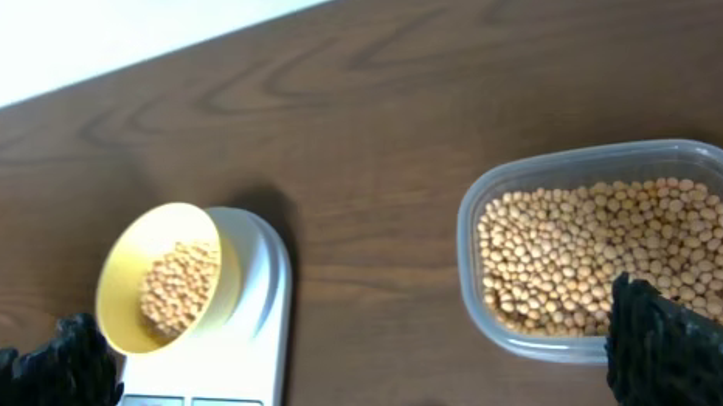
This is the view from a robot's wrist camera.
Question: Please report the distance between the fingertips and the pale yellow bowl at <176, 223>. Measure in cm.
Answer: 34.9 centimeters

Question: Please tell me the depth of the white scale at <199, 403> as seen from the camera. Measure in cm.
Answer: 38.8 centimeters

Question: Give me the side offset to the white scale at <199, 403>, measured from the fingertips. Measure in cm.
Answer: Left by 11.1 centimeters

